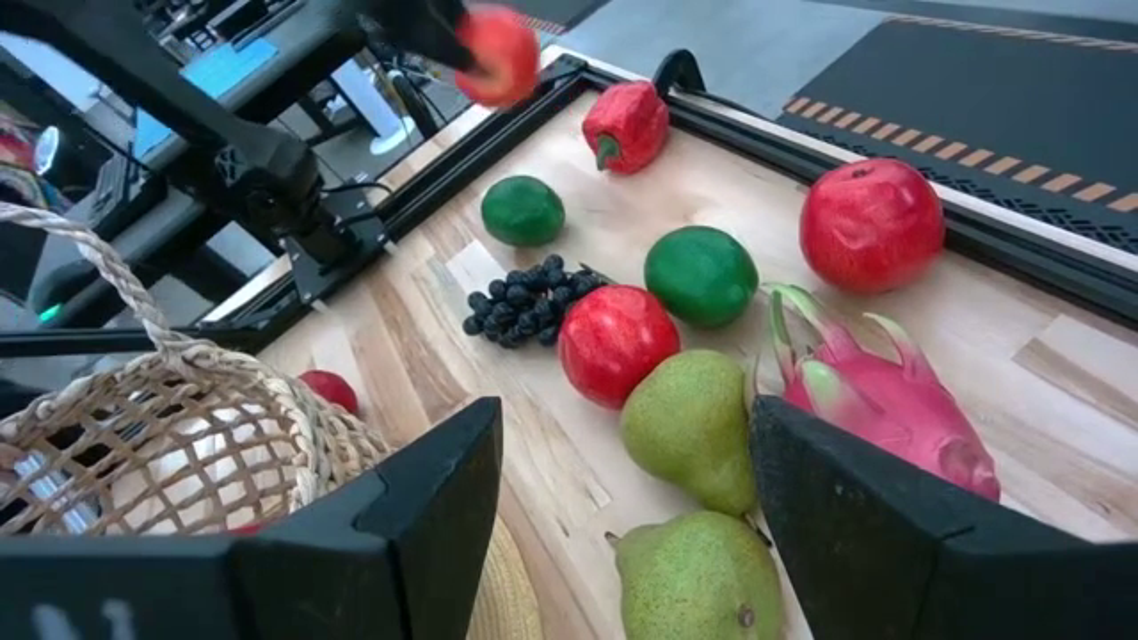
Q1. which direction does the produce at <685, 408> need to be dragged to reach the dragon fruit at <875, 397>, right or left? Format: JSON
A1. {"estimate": "right"}

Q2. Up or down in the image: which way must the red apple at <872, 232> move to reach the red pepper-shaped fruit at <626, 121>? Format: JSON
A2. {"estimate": "up"}

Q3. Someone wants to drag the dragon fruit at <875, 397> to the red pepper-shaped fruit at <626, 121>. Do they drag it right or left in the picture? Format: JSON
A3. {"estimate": "left"}

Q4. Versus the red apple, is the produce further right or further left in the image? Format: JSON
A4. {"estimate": "left"}

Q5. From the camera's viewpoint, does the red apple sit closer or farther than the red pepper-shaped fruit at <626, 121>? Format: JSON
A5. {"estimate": "closer"}

